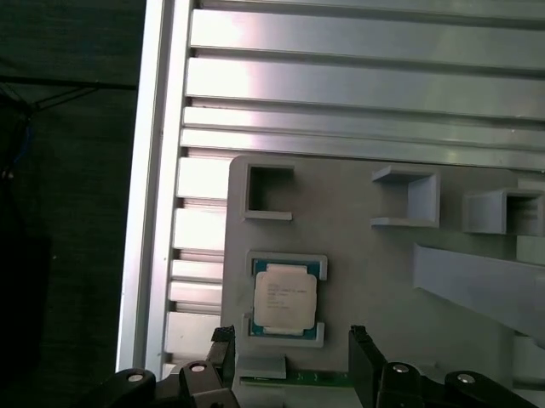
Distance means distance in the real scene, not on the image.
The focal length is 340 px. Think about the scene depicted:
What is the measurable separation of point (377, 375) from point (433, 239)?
6.61 inches

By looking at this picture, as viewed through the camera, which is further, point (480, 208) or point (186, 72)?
point (186, 72)

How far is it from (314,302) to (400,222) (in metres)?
0.080

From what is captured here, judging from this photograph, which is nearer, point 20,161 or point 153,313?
point 153,313

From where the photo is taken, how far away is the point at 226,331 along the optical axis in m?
0.142

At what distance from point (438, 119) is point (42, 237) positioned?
4.067 feet

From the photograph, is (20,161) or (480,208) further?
(20,161)

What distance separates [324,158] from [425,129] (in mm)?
82

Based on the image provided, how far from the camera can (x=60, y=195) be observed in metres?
1.122

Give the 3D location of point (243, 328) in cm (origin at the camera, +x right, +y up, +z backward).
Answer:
(-1.9, -8.6, -23.8)

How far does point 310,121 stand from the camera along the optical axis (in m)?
0.263

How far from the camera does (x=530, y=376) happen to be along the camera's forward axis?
0.253 metres

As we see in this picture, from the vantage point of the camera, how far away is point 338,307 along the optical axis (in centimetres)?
24.9

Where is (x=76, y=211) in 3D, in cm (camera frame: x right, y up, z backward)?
(-64.8, -1.2, -111.7)

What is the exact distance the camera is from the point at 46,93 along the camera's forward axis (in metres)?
1.059

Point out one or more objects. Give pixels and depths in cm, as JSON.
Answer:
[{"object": "slatted bench", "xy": [341, 85], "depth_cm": 26.3}, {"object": "cpu", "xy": [285, 297], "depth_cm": 23.6}, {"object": "grey fixture", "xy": [358, 256], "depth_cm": 25.1}]

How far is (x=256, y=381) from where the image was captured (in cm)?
22.8

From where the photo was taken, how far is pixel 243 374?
0.752 ft
